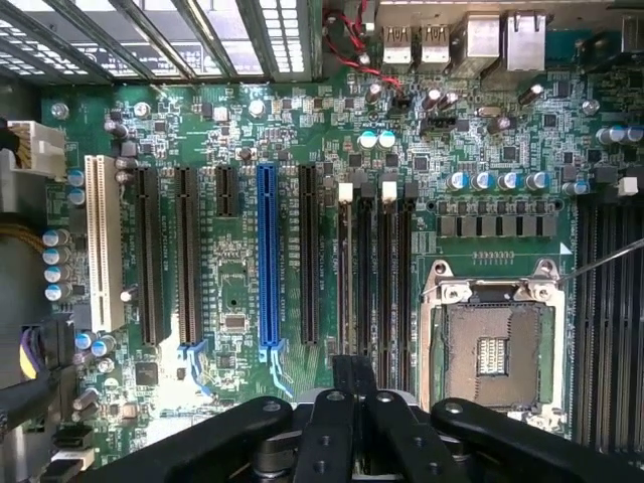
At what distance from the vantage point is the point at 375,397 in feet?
0.363

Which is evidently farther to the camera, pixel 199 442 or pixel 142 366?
pixel 142 366

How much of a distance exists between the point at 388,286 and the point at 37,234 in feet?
0.589

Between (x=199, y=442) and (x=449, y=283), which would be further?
(x=449, y=283)

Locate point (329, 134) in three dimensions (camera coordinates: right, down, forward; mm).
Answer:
(4, -57, 202)

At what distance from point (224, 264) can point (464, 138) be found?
13.9cm

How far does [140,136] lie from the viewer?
0.201 metres

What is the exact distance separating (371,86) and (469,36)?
4.7 cm

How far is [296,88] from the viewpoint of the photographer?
200mm

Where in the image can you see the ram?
[349,281]

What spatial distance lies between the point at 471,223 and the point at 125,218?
177 millimetres

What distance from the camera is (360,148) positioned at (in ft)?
0.663

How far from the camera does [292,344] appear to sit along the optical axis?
208 millimetres

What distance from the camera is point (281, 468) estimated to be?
0.096 meters

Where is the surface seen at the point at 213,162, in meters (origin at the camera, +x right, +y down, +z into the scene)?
(-0.055, -0.043, 0.203)

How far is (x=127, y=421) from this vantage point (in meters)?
0.209

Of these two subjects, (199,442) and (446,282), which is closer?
(199,442)

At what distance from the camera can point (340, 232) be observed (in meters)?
0.203

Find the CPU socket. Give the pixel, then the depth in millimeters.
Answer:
[494, 351], 207 millimeters
